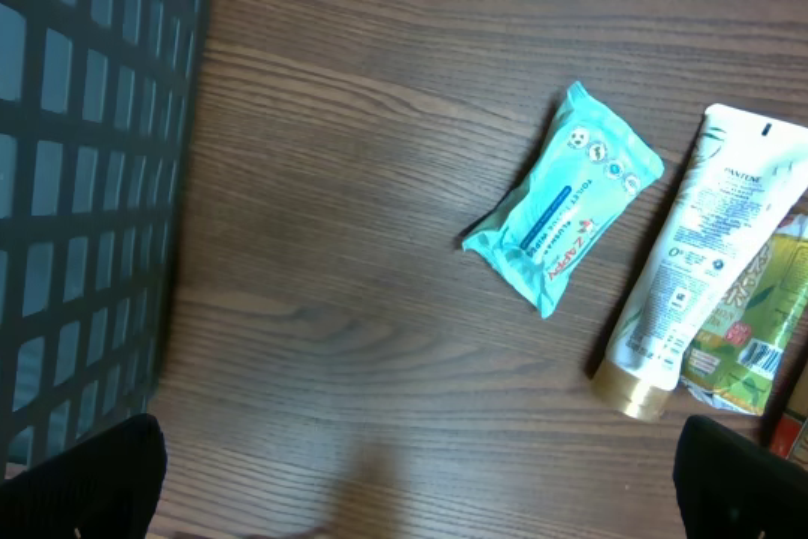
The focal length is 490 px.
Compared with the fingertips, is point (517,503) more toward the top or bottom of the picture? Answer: bottom
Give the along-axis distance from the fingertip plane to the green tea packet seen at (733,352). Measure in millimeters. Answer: about 180 mm
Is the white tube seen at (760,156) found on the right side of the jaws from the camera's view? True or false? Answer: true
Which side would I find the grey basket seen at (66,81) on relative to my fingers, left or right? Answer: left
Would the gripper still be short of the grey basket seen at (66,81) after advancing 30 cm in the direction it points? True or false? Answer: false
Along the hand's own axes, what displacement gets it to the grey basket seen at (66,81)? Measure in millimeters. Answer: 125 mm left, 57 mm up, 115 mm forward
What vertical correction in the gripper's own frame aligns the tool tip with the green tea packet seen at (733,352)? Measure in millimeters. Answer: 108 mm down
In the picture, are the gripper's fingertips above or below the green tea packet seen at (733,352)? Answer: below
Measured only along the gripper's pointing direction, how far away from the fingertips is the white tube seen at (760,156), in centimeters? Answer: about 23.9 cm
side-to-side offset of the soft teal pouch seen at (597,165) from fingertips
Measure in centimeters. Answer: 11.7 cm right
